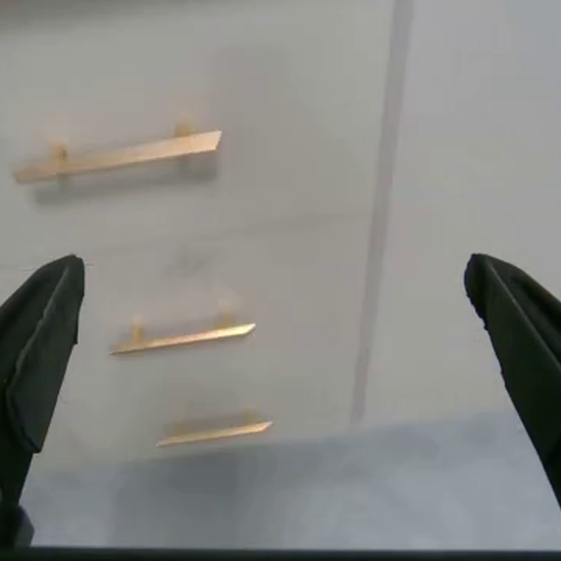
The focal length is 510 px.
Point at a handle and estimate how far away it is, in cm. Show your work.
Location: (189, 145)
Edges: (16, 170), (220, 134)
Size in pixels = √((220 - 16)² + (170 - 134)²) = 207 px
Physical size ≈ 15.4 cm
Depth = focal length × physical size / size in pixels = 510 × 15.4 / 207 = 37.9 cm
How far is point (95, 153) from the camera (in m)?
0.377
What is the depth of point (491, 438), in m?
0.864
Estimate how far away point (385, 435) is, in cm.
87.1
